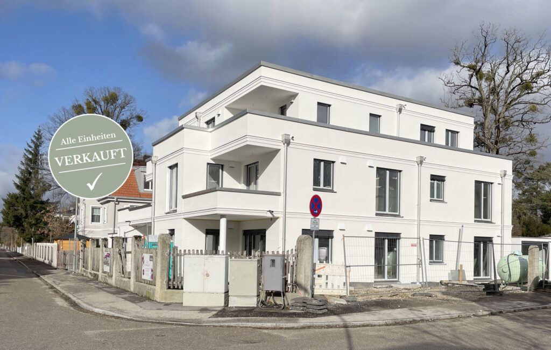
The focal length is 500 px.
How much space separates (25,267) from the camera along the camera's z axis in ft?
131

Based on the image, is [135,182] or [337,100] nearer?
[337,100]

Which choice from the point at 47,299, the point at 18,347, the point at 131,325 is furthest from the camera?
the point at 47,299

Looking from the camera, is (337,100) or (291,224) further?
(337,100)

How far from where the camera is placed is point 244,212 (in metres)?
19.4

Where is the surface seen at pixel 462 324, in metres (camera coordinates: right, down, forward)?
(4.62, 3.70, 12.43)

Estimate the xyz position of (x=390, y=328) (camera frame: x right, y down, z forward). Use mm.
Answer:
(2683, 3571, 11695)

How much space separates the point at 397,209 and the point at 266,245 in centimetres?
693

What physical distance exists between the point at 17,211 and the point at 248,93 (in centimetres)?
6435

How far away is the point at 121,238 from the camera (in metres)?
21.3

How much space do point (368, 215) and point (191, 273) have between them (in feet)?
34.0

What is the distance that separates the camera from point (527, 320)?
13.4 meters

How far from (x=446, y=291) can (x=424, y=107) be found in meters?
12.1

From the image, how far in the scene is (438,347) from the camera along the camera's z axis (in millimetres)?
9500

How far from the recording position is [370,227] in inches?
874

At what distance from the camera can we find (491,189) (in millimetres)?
26812

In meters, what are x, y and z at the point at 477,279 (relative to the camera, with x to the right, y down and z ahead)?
(10.11, 5.24, 25.17)

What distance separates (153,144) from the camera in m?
25.4

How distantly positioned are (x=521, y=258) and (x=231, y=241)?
12.5m

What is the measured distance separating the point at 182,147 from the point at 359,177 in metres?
7.88

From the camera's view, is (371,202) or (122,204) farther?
(122,204)

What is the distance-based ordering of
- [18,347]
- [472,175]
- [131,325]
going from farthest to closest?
[472,175] → [131,325] → [18,347]

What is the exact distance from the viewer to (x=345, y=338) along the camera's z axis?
33.9 feet
